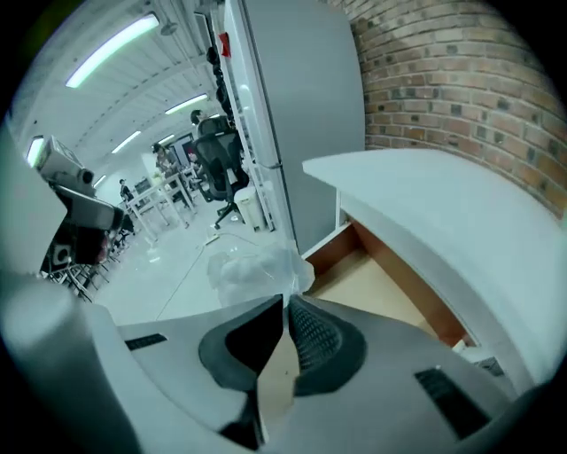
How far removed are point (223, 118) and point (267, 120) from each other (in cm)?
101.9

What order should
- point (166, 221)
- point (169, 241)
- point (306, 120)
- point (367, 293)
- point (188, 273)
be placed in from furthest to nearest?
point (166, 221) → point (169, 241) → point (188, 273) → point (306, 120) → point (367, 293)

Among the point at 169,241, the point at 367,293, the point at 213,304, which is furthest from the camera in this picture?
the point at 169,241

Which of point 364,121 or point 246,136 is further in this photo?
point 246,136

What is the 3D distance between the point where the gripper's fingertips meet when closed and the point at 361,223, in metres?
0.187

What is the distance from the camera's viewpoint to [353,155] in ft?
0.736

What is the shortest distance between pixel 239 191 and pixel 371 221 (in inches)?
51.64

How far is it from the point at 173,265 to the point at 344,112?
2018mm

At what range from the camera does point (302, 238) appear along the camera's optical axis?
0.856 meters

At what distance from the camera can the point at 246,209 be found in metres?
1.226

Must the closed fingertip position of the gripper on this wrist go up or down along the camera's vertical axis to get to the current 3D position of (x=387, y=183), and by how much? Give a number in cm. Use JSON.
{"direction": "up", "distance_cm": 10.3}

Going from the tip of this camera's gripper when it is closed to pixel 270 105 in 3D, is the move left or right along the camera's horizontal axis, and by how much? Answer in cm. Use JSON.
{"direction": "left", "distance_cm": 5.6}

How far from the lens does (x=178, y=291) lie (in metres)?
0.970

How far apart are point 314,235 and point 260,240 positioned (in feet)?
2.062

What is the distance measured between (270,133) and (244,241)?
42.19 inches

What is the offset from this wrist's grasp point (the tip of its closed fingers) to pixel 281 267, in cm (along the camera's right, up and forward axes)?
(0.2, 1.6, 1.4)

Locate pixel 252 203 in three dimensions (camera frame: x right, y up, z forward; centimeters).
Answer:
(-32.3, 22.1, 120.0)

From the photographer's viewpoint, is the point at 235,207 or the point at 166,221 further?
the point at 166,221

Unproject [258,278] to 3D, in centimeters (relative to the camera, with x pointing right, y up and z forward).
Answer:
(-2.6, -4.8, 11.7)

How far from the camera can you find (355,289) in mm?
284

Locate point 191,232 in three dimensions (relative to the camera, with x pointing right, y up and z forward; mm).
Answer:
(-1340, -77, 1641)

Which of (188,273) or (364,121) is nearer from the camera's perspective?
(364,121)

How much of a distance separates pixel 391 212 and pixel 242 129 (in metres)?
1.097

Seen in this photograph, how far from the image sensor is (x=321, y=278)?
352 millimetres

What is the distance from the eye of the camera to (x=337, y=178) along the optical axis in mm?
156

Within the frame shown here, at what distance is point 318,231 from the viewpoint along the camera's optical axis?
0.872 metres

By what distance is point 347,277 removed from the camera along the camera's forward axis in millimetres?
311
